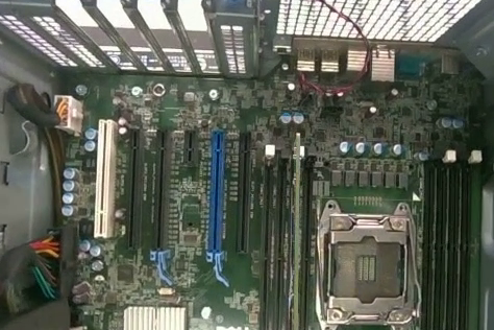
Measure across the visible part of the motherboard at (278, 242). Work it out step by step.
True span ≈ 30.3 cm
Edge pixels: (79, 250), (477, 236)
Span in pixels = sqrt((477 - 79)^2 + (250 - 236)^2) = 398 px
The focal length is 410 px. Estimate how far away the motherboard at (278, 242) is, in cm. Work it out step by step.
Depth = focal length * true span / span in pixels = 410 * 30.3 / 398 = 31.2 cm
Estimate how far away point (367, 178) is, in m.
0.312
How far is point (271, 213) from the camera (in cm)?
31.3
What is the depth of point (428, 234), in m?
0.316
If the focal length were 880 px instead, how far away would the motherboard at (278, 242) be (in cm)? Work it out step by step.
Depth = focal length * true span / span in pixels = 880 * 30.3 / 398 = 67.0 cm
